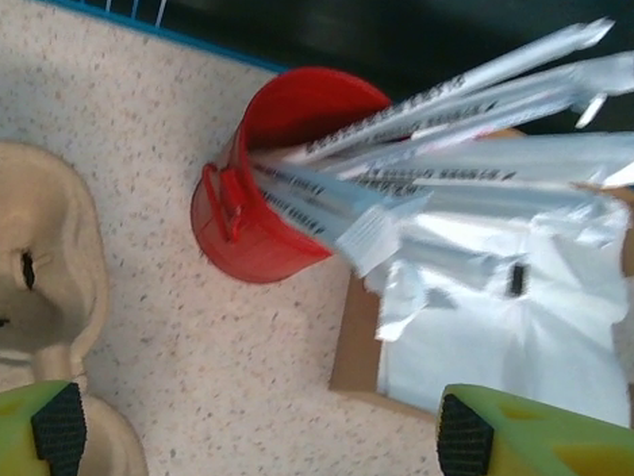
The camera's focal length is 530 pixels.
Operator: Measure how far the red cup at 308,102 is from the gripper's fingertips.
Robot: 9 in
